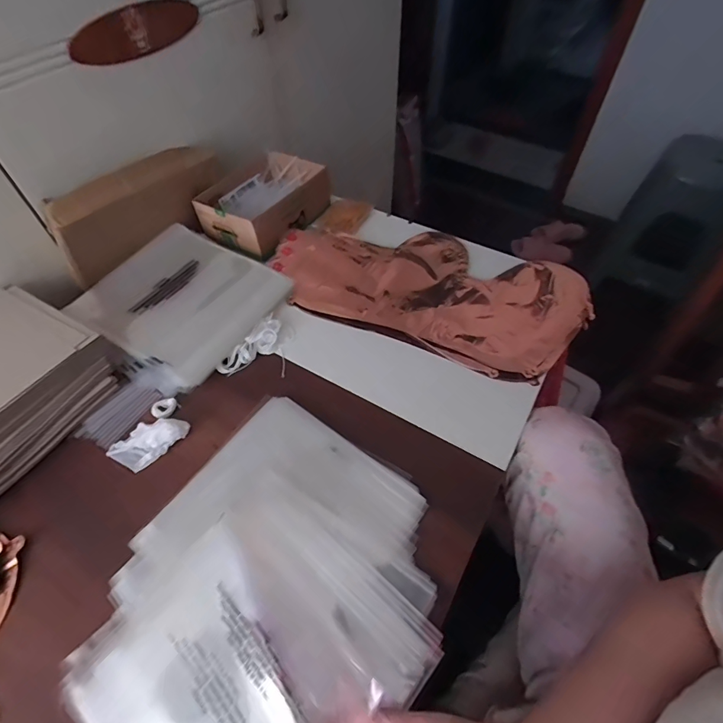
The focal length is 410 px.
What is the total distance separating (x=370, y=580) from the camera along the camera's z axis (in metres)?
0.364

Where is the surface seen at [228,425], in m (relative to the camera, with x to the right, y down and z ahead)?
(-0.155, 0.074, 0.474)

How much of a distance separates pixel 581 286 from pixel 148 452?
2.026ft

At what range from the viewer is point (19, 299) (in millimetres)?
492

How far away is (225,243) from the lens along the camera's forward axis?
25.27 inches

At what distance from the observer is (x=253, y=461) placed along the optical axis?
42.3cm

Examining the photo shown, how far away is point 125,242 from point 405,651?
1.943 ft

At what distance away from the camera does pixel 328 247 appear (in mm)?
615

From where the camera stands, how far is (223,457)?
1.418ft

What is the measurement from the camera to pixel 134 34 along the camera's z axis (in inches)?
19.88

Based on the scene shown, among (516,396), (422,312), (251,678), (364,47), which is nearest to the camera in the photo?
(251,678)

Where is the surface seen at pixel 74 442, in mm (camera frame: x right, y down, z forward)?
(-320, 90, 455)

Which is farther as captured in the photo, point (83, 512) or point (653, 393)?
point (653, 393)

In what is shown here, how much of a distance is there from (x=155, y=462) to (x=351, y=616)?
10.11 inches

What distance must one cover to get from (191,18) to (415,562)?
0.737m

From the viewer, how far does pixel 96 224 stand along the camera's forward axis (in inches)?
20.61

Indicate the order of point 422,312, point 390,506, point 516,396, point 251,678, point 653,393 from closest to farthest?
point 251,678 < point 390,506 < point 516,396 < point 422,312 < point 653,393

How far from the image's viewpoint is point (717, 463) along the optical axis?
749 millimetres

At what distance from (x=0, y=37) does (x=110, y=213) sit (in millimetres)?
417

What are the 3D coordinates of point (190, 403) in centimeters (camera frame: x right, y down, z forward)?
(-20.3, 5.0, 48.4)

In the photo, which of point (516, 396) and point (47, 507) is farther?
point (516, 396)

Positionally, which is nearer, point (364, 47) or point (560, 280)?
point (560, 280)

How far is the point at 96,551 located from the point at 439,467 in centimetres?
35.1
